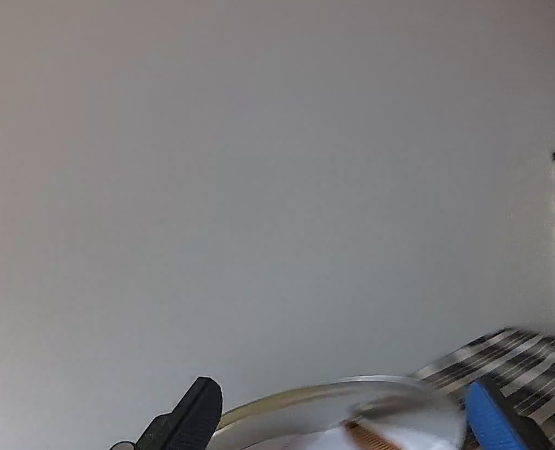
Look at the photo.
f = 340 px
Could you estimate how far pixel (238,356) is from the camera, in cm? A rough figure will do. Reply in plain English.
I'd estimate 38 cm.

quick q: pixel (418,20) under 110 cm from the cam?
Yes.

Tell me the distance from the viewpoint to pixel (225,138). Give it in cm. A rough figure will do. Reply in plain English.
42 cm from the camera.

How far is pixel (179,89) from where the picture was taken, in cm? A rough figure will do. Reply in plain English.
I'd estimate 42 cm.

